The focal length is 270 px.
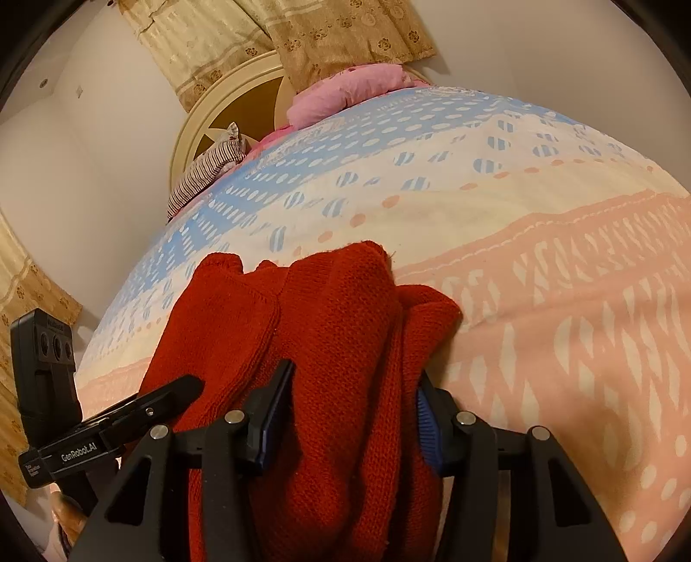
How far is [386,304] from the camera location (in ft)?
0.348

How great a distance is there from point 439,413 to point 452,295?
0.074 m

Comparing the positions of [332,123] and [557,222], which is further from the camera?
[332,123]

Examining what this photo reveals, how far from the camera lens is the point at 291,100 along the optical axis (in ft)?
4.069

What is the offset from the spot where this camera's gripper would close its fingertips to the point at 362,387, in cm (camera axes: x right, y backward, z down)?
(0.4, 4.0, -0.6)

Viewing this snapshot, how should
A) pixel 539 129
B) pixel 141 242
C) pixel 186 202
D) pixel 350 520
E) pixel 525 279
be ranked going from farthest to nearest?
pixel 141 242 > pixel 186 202 > pixel 539 129 > pixel 525 279 > pixel 350 520

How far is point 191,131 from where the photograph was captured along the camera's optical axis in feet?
4.262

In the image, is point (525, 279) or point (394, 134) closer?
point (525, 279)

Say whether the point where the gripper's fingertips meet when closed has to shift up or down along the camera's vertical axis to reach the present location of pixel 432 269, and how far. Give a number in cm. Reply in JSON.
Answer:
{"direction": "up", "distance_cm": 5.4}

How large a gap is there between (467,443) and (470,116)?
456 mm

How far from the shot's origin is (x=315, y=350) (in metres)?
0.095

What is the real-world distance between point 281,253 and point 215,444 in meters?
0.214

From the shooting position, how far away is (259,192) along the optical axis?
493 mm

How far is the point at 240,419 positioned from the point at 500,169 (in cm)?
25.9

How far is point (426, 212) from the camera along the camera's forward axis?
7.57 inches

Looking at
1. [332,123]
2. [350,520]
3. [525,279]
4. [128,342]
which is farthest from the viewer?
[332,123]

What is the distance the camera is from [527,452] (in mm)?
56

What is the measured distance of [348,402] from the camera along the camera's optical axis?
0.085 m

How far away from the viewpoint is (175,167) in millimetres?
1472

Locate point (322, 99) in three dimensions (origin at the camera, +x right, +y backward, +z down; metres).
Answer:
(-0.108, -0.881, -0.826)

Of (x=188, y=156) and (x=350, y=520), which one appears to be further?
(x=188, y=156)

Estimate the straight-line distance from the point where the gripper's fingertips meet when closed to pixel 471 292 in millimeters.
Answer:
75

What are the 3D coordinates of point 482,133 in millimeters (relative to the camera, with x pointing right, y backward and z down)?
(167, -257, -207)

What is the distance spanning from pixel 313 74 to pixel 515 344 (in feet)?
5.470

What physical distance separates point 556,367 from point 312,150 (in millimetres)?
608

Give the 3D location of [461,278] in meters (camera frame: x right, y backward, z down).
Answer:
(0.063, -0.140, -0.011)

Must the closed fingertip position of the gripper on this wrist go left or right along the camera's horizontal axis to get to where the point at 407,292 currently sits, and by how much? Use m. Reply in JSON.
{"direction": "right", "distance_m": 0.029}
